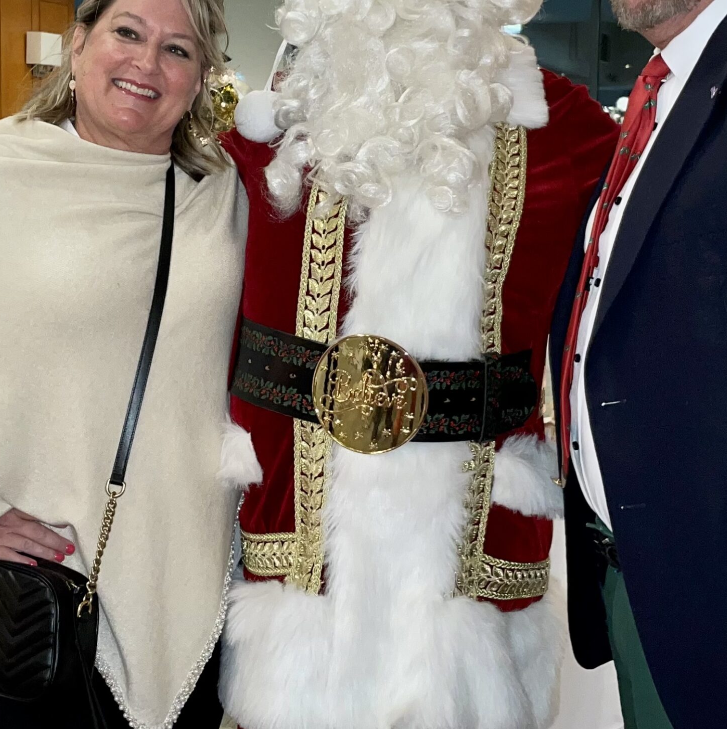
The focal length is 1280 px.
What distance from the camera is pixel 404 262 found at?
5.80 ft

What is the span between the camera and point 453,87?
71.7 inches

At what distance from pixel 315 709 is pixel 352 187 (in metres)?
0.72

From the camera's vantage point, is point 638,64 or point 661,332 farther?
point 638,64

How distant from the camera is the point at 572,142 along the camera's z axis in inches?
76.1

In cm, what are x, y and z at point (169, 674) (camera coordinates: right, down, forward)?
(-27, 44, 181)

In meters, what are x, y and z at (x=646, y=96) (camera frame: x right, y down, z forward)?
(0.37, -0.35, 1.63)

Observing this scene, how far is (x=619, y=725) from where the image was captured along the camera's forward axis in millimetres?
2513

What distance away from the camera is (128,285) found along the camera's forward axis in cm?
180

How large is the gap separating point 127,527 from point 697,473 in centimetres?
79

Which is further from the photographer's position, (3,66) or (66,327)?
(3,66)

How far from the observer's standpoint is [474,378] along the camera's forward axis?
69.7 inches

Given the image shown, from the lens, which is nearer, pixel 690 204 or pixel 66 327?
pixel 690 204

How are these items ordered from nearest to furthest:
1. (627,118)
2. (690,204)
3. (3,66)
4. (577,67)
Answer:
(690,204) → (627,118) → (3,66) → (577,67)

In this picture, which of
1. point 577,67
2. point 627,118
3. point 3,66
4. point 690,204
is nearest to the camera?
point 690,204

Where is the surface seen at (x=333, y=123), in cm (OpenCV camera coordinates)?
(-4, -35, 182)

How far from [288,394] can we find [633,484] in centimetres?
55

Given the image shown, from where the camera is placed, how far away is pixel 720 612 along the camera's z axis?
1.40 m

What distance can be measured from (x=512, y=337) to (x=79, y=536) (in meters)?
0.67

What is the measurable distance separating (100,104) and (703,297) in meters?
0.97

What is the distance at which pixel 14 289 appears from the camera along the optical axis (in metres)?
1.78

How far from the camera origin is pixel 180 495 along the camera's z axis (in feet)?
5.92

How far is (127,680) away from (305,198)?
0.73 meters
